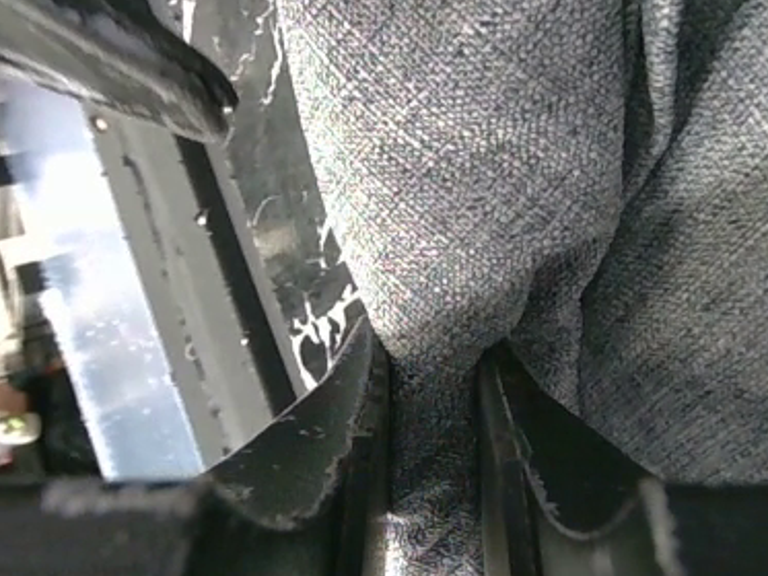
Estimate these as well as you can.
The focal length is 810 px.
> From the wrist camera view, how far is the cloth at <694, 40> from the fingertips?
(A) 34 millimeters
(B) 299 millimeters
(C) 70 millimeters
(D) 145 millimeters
(C) 70 millimeters
